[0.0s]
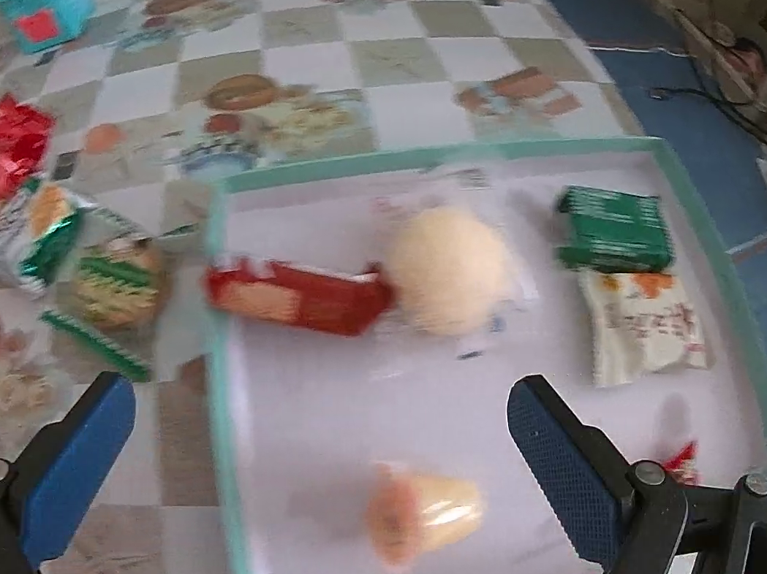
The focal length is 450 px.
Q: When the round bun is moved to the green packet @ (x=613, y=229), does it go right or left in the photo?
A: right
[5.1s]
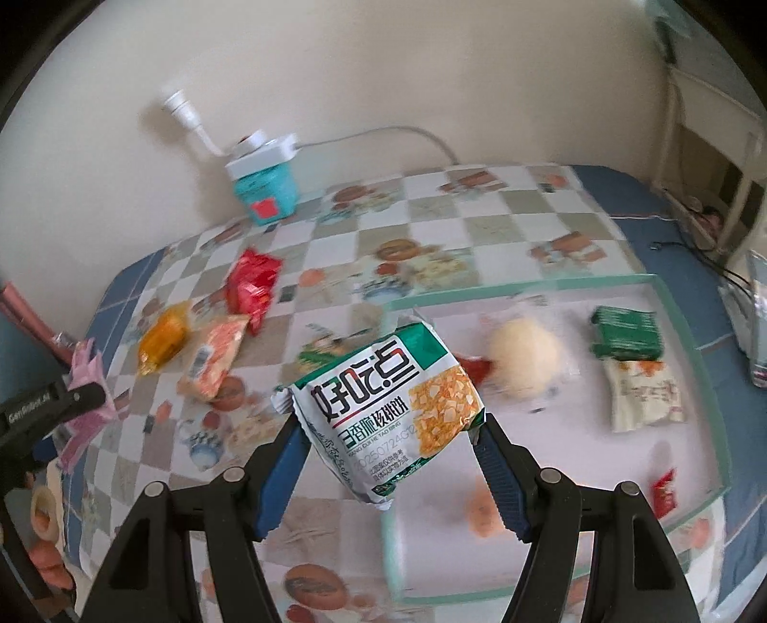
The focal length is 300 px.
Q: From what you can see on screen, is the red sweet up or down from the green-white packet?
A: up
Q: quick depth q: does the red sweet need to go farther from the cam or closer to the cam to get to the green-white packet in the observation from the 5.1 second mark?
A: closer
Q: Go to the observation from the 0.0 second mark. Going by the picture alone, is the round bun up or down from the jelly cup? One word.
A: up
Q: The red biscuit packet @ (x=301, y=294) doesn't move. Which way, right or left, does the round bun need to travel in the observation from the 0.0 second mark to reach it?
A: left
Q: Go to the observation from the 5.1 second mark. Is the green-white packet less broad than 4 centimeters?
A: no
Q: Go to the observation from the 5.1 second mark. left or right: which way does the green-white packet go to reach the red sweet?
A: left
